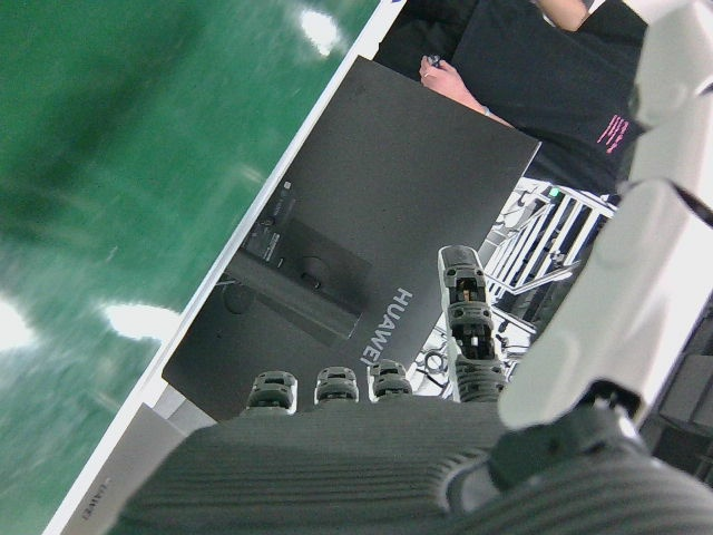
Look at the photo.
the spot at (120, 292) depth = 20.0 cm
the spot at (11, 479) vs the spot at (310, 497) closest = The spot at (310, 497)
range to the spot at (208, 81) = 18.1 cm
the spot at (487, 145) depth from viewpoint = 57.9 cm
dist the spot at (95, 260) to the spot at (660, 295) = 16.7 cm
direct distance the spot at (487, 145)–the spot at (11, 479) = 52.2 cm
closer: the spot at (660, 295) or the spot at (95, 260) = The spot at (660, 295)
